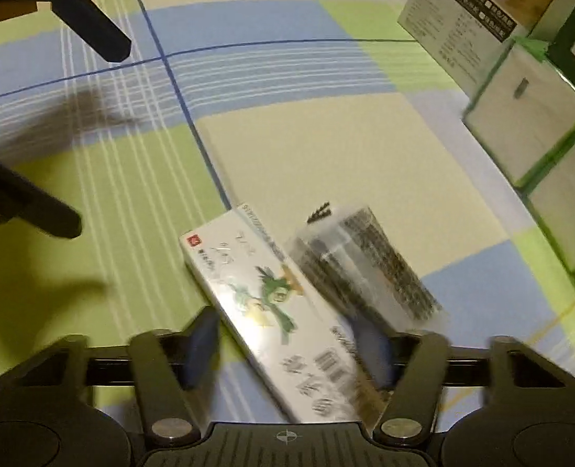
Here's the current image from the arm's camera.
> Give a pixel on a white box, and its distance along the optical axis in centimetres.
column 270, row 295, 16.3cm
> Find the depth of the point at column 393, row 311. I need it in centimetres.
~17.4cm
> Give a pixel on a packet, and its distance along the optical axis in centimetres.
column 371, row 272, 18.1cm
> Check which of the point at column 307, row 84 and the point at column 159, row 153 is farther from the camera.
The point at column 307, row 84
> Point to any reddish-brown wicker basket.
Not in view
